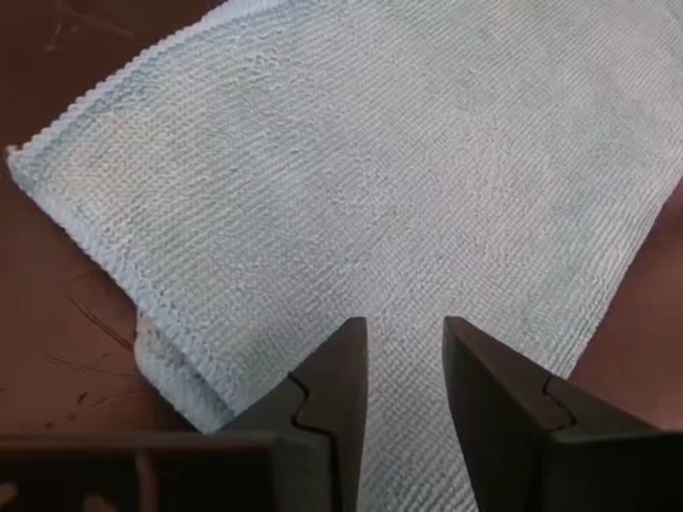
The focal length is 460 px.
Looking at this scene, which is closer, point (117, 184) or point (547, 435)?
point (547, 435)

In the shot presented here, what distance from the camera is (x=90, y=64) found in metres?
0.127

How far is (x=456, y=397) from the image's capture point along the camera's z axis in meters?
0.093

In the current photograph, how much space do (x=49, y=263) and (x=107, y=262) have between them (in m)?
0.013

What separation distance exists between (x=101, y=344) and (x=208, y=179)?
0.152 feet

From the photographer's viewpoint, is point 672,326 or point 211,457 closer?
point 211,457

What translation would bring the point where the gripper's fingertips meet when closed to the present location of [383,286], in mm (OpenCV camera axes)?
(-4, -12, 18)

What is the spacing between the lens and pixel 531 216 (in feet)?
0.490

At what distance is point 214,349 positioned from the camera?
0.108 meters

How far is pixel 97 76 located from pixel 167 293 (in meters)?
0.065

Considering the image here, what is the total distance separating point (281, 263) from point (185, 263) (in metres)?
0.023

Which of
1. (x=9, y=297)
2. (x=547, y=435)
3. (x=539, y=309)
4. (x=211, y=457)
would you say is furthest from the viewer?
(x=539, y=309)

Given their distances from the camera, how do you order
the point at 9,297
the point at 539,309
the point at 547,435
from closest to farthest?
the point at 547,435
the point at 9,297
the point at 539,309

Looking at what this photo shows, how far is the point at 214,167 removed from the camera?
12.1 centimetres

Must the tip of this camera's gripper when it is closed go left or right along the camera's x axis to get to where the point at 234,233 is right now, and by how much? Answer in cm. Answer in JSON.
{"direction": "left", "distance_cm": 4.3}

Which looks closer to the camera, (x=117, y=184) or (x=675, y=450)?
(x=675, y=450)

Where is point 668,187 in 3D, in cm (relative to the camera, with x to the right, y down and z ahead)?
(13.4, -2.8, 18.1)

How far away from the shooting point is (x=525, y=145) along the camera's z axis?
0.517 feet

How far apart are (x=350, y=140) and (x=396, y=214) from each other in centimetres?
2.6

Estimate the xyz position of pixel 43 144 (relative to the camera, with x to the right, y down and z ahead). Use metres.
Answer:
(-0.070, -0.026, 0.112)

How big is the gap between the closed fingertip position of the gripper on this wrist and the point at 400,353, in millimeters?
15

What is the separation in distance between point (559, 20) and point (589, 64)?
2.2 cm

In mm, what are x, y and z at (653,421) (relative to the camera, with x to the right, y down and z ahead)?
(105, 56, 147)

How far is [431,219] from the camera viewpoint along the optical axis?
0.138 meters

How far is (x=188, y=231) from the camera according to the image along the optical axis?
11.4 cm

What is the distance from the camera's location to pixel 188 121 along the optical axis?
0.122m

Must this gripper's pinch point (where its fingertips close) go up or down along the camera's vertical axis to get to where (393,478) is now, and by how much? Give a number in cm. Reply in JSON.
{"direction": "down", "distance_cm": 3.5}
